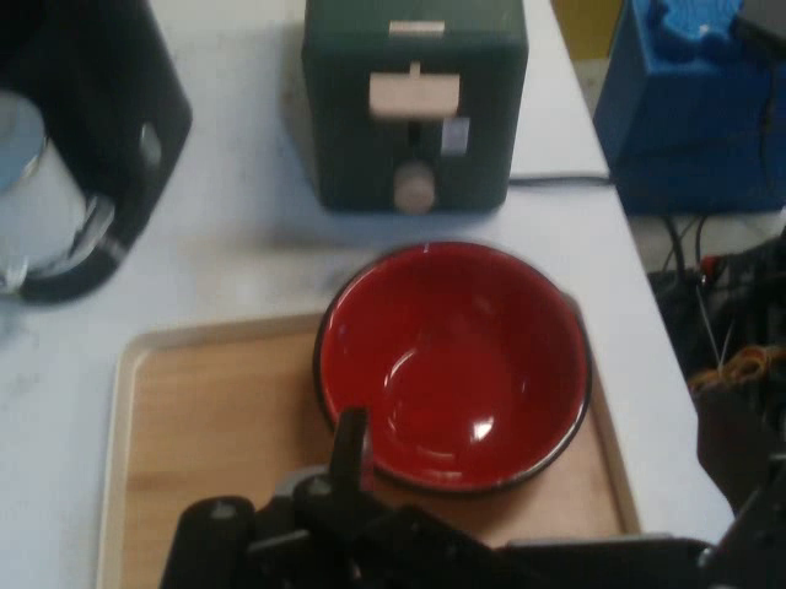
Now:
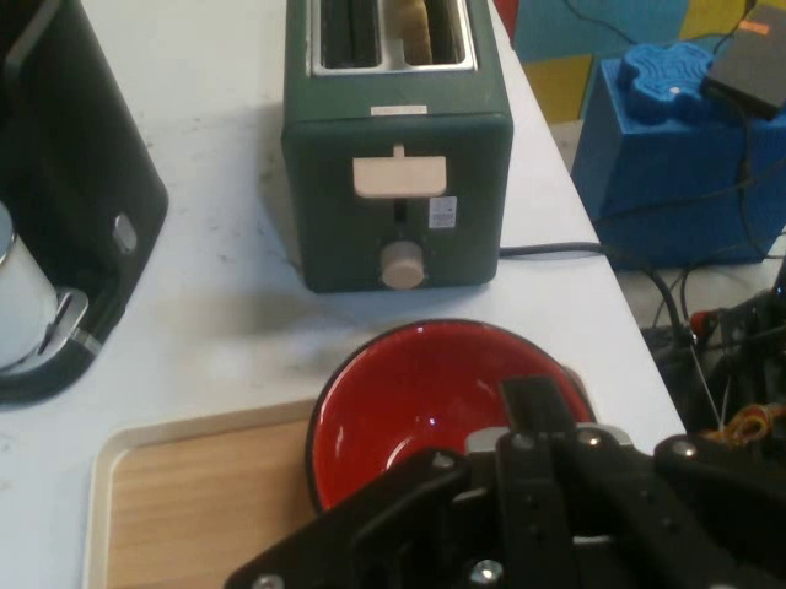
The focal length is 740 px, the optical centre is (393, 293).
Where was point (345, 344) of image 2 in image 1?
[356, 261]
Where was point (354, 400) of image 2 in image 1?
[362, 312]
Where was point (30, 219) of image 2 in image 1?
[59, 126]
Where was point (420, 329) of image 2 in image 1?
[427, 249]
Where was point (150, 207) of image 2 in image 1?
[174, 122]
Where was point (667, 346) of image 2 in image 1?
[670, 284]
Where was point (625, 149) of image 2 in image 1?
[650, 87]
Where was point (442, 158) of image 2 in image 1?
[457, 77]
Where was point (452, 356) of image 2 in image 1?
[458, 275]
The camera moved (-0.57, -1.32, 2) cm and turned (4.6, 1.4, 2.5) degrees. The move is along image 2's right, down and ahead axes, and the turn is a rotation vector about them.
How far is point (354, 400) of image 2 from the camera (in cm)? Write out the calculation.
Same point in image 1: (362, 312)
Lens distortion: small
With the camera's turn undone = (362, 312) rotated by (-4.6, -1.4, -2.5) degrees = (346, 373)
Parallax in y = 373 - 400 = -27 px
Pixels from centre = 373 - 293 = 80 px
Depth = (focal length × move down - pixels from centre × move ahead) / parallax = (740 × (-1.32) - 80 × 2) / (-27) = (-976.8 - 160) / (-27) = -1136.8 / (-27) = 42.1 cm
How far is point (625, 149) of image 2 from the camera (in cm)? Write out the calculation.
Same point in image 1: (650, 87)
Lens distortion: small
With the camera's turn undone = (650, 87) rotated by (-4.6, -1.4, -2.5) degrees = (618, 141)
Parallax in y = 141 - 149 = -8 px, too small to triangulate
Depth ≈ 98.8 cm
